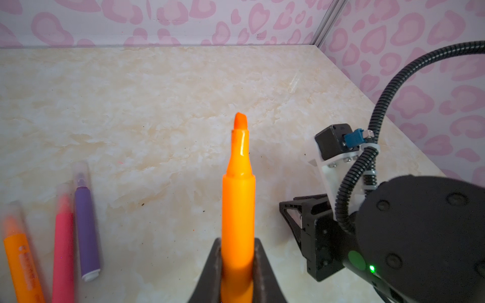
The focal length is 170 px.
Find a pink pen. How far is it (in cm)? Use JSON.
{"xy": [63, 281], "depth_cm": 16.9}
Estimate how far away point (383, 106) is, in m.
0.13
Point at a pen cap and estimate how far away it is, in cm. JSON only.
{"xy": [79, 166], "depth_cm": 23.6}
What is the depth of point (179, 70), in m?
0.39
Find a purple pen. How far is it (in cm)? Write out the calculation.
Location: (85, 207)
Edge pixels: (80, 161), (91, 280)
Span in the image = √((91 − 80)² + (280 − 161)²) = 120 px
Physical span ≈ 14.5 cm
Depth = focal length × physical span / span in the image = 170 × 14.5 / 120 = 20.5 cm
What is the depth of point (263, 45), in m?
0.55
